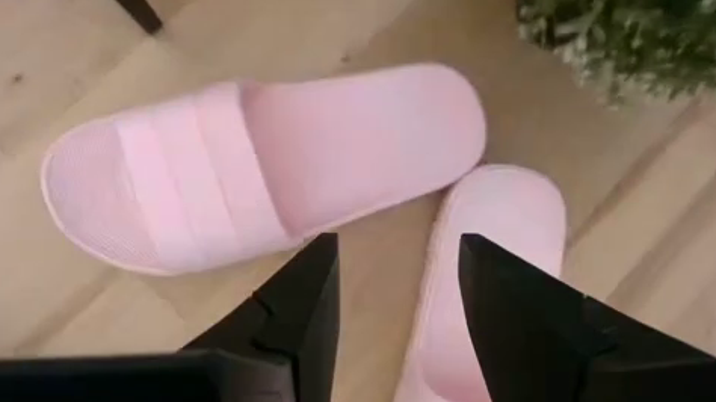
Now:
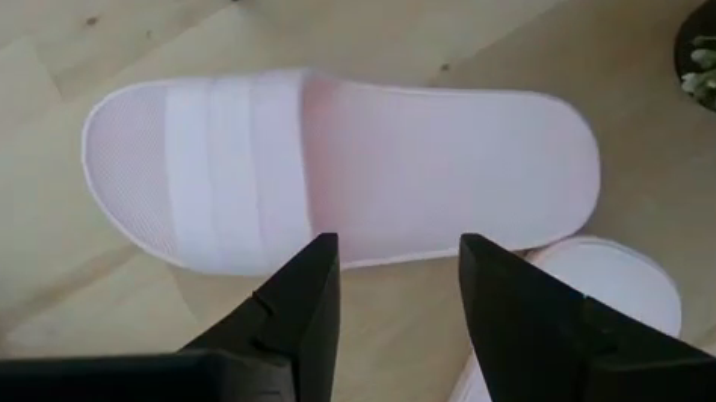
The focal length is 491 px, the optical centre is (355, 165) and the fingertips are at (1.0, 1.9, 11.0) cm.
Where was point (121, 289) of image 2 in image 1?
[107, 313]
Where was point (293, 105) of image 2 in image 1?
[237, 113]
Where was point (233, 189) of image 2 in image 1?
[201, 194]
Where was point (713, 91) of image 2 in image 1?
[538, 34]
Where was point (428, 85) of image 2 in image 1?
[335, 75]
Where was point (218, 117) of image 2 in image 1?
[172, 136]
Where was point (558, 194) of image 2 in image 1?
[456, 138]
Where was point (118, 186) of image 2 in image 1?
[85, 221]
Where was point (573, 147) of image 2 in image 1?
[458, 100]
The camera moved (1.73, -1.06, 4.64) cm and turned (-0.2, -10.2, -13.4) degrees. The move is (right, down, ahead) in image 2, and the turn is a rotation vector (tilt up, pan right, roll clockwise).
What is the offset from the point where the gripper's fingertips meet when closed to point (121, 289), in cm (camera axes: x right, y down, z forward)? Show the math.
Match in image 1: (107, 313)
Lens distortion: small
Without the rotation = (107, 313) rotated by (0.2, 10.2, 13.4) degrees = (184, 253)
Disparity in x = 184 - 121 = 63 px
Pixels from centre = 184 - 355 = -171 px
Depth = (focal length × move right - pixels from centre × move ahead) / disparity = (491 × 1.73 - (-171) × 4.64) / 63 = (849.43 - (-793.44)) / 63 = 1642.87 / 63 = 26.1 cm
Right of the camera = (x - centre x) × depth / focal length = (121 - 355) × 26.1 / 491 = -12.4 cm
Down from the camera = (y - centre y) × depth / focal length = (289 - 165) × 26.1 / 491 = 6.6 cm
From the fingertips = (right, down, depth) - fingertips = (-12.4, 6.6, 26.1) - (1.0, 1.9, 11.0) = (-13.4, 4.7, 15.1) cm
Would the fingertips close on that exact spot? no
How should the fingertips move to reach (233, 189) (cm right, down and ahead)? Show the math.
Match in image 1: (201, 194)
Lens distortion: small
Without the rotation = (201, 194) rotated by (0.2, 10.2, 13.4) degrees = (290, 166)
Disparity in x = 290 - 233 = 57 px
Pixels from centre = 290 - 355 = -65 px
Depth = (focal length × move right - pixels from centre × move ahead) / disparity = (491 × 1.73 - (-65) × 4.64) / 57 = (849.43 - (-301.6)) / 57 = 1151.03 / 57 = 20.2 cm
Right of the camera = (x - centre x) × depth / focal length = (233 - 355) × 20.2 / 491 = -5.0 cm
Down from the camera = (y - centre y) × depth / focal length = (189 - 165) × 20.2 / 491 = 1.0 cm
From the fingertips = (right, down, depth) - fingertips = (-5.0, 1.0, 20.2) - (1.0, 1.9, 11.0) = (-6.0, -0.9, 9.2) cm
Would the fingertips close on that exact spot? no
